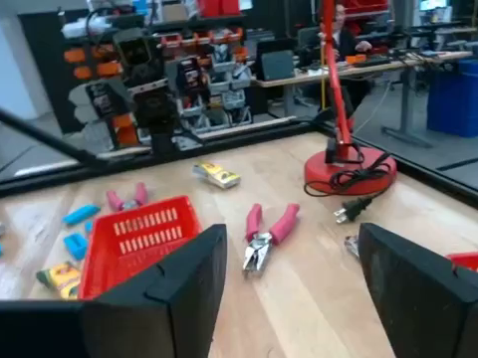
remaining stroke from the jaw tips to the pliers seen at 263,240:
22.4 centimeters
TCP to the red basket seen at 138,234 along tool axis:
23.2 centimeters
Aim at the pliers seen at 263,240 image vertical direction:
down
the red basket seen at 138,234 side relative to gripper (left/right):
left
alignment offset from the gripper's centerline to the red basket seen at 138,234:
left 15.3 centimeters, then down 13.5 centimeters
